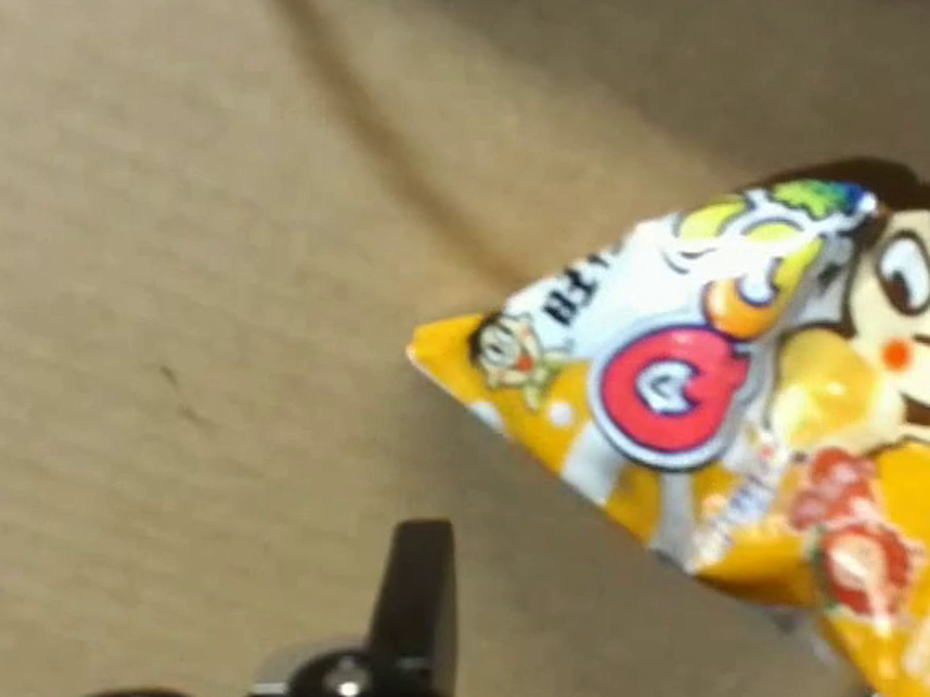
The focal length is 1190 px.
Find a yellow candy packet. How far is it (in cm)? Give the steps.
Position in the image: (824, 384)
Endpoints: (673, 562), (926, 210)
Apparent span = √((926 - 673)² + (562 - 210)²) = 433 px
True span ≈ 6.2 cm
Distance from the camera = focal length · true span / apparent span = 1190 · 6.2 / 433 = 17.0 cm
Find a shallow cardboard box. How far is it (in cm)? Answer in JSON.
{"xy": [33, 152], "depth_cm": 18.5}
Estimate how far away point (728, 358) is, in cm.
16.1
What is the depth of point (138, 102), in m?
0.184
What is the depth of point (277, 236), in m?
0.194
